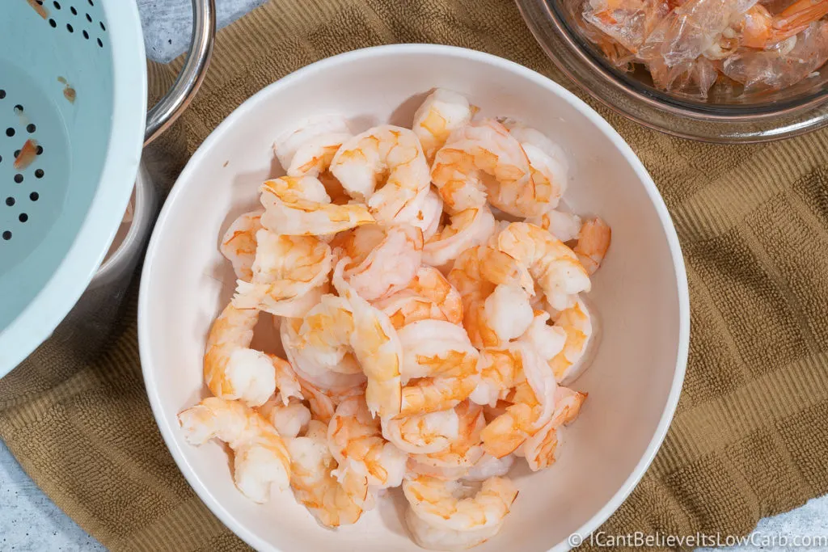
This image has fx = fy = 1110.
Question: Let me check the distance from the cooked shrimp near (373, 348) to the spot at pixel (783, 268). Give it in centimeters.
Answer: 20.6 centimeters

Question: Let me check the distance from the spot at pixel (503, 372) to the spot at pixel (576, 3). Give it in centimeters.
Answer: 15.7 centimeters

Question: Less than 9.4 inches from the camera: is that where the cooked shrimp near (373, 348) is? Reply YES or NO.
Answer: NO

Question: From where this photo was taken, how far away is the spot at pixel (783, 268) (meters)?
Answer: 0.492 meters

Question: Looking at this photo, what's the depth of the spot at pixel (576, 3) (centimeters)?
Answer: 45.7 centimeters

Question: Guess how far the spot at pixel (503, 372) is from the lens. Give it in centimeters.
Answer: 42.5 centimeters

